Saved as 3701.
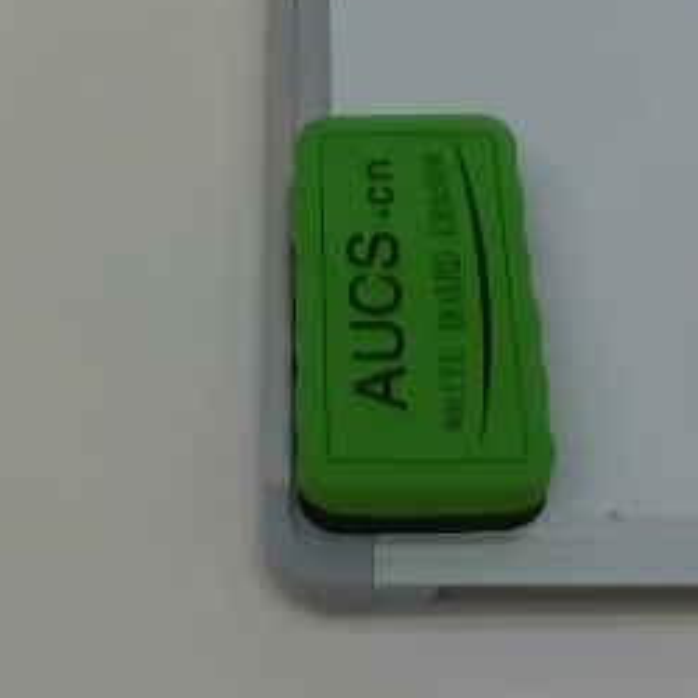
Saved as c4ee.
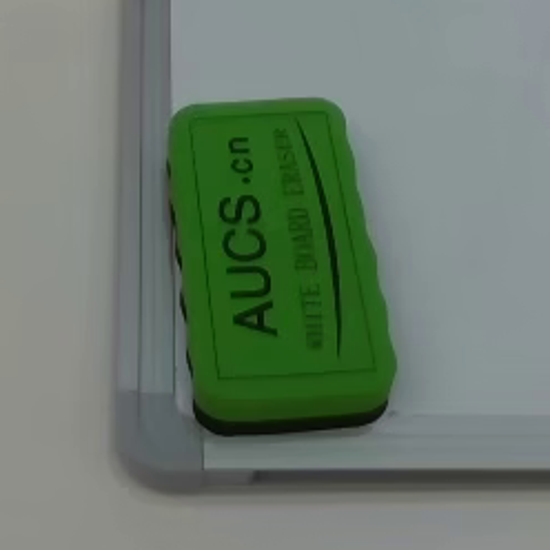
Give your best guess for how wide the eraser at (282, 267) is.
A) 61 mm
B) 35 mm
A) 61 mm
